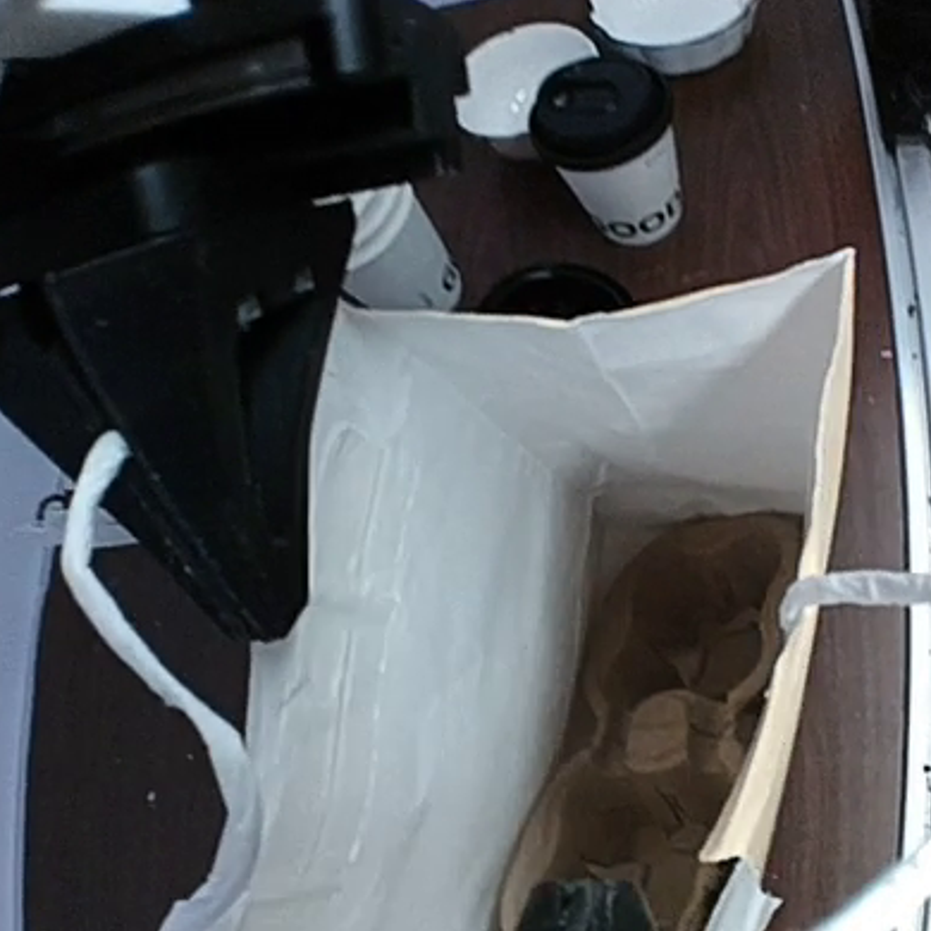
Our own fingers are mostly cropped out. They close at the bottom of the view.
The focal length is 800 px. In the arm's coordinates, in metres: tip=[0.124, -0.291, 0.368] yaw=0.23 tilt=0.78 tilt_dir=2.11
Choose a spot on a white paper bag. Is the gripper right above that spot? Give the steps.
White paper bag: at (485, 442)
Spot straight below the gripper: (772, 787)
Offset right in the image ≈ -0.071 m
Offset up in the image ≈ 0.119 m
Image right, in the arm's axes = (cos(yaw), sin(yaw)) = (cos(0.23), sin(0.23)) = (0.974, 0.228)
Image up, in the arm's axes = (-sin(yaw), cos(yaw)) = (-0.228, 0.974)
Move = offset right × image right + offset up × image up = -0.071 × (0.974, 0.228) + 0.119 × (-0.228, 0.974) = (-0.096, 0.100) m
Goal = tip + move = (0.124, -0.291) + (-0.096, 0.100) = (0.028, -0.191) m
Length of the move = √((-0.096)² + 0.100²) = 0.139 m
Lined up (within 0.02 m)? 0.139 ≥ 0.02, so no
